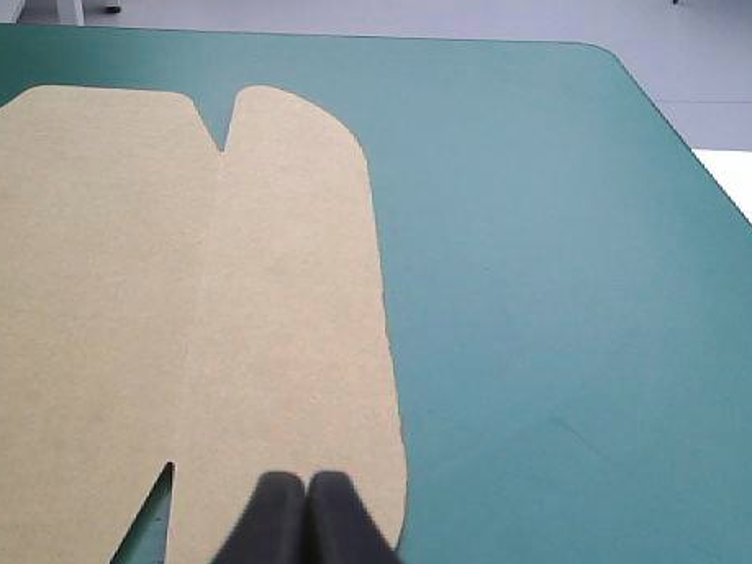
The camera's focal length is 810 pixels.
Operator: Which side would I find the lid at <66, 322> on relative to my fingers, left or right? Tell me briefly.
Robot: To line up with the lid at <66, 322>, the gripper must shift left.
Operator: Guess how far the lid at <66, 322> is from the lens. Tell me briefly.
Robot: Looking through the camera, the lid at <66, 322> is about 41.1 cm away.
